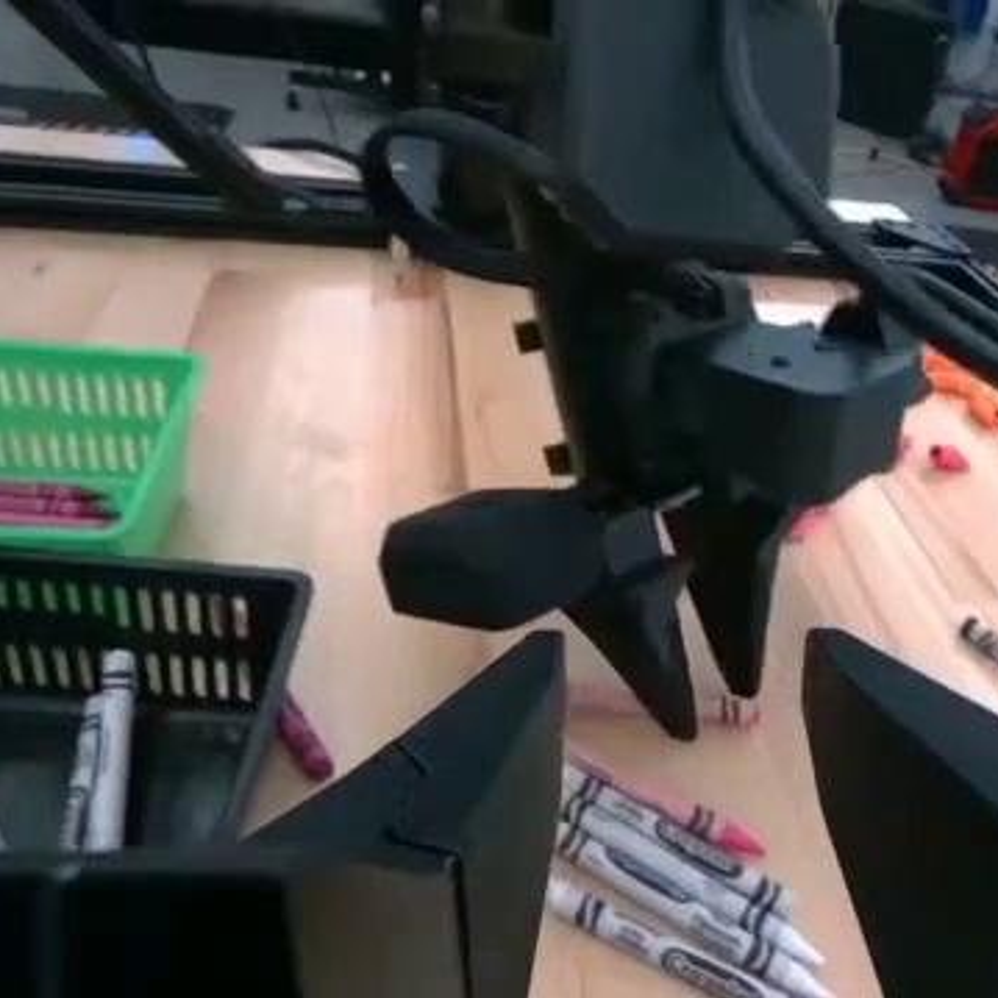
As pictured, are the gripper fingers to the left or the right of the pink crayon at <593, 699>? Answer: right
Is the gripper's fingertip position short of the pink crayon at <593, 699> after moving 0.1m forward? Answer: Yes.
